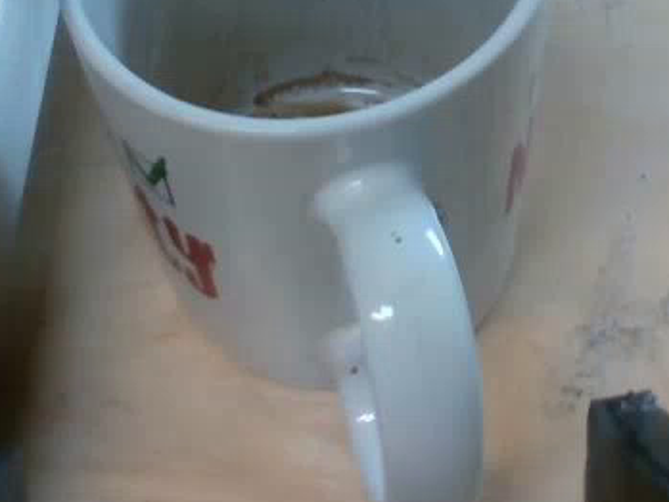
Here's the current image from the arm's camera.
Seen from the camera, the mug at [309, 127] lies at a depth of 17 centimetres.
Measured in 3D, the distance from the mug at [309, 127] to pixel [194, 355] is 10 centimetres.
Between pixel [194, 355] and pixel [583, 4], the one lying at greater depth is pixel [583, 4].
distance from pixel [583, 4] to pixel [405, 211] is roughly 15 centimetres
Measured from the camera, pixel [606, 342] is 26 centimetres away.
